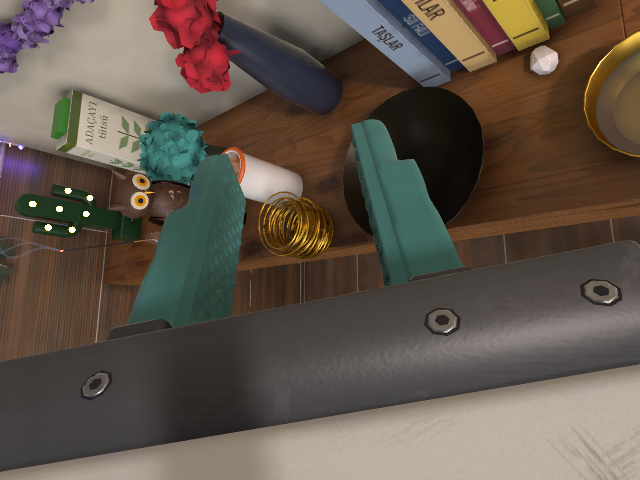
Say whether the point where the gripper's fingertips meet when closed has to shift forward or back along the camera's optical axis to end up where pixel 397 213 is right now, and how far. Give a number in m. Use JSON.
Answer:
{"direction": "back", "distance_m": 0.050}

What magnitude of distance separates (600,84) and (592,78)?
0.020m

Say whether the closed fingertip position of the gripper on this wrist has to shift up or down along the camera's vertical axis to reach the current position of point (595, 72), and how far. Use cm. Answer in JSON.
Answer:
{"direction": "up", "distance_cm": 16.4}

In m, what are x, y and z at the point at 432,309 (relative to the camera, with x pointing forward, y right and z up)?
(0.062, 0.016, -0.010)

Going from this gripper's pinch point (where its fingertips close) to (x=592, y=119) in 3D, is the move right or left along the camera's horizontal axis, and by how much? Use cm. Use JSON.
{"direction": "right", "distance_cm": 32.0}

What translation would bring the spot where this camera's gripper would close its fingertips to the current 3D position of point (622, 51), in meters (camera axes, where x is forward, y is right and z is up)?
(0.349, 0.348, 0.186)

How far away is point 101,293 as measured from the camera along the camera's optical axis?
138.9 centimetres

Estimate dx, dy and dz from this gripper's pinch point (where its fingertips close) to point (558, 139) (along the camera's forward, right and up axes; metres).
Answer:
(0.415, 0.312, 0.102)

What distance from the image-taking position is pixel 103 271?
140.3 cm

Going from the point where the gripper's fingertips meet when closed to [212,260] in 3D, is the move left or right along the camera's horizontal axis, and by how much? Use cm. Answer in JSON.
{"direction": "left", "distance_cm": 1.9}

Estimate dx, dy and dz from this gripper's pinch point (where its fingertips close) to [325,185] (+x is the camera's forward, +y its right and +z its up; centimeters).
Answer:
(67.3, 1.8, 7.5)

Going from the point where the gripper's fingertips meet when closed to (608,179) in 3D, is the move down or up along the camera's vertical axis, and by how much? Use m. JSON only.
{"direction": "up", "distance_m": 0.045}

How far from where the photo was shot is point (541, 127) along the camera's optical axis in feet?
1.908

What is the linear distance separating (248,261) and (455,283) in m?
0.898

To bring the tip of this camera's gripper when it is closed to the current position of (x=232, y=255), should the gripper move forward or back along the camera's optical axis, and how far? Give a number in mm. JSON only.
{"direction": "back", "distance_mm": 22}

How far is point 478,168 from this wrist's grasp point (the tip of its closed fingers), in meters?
0.474

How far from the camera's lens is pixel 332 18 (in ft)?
2.499

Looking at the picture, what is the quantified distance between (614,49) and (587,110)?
0.228ft

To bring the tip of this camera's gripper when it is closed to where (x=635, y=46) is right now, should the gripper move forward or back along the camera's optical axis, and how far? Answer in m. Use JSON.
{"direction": "forward", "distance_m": 0.346}

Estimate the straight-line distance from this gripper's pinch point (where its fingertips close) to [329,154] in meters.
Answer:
0.691
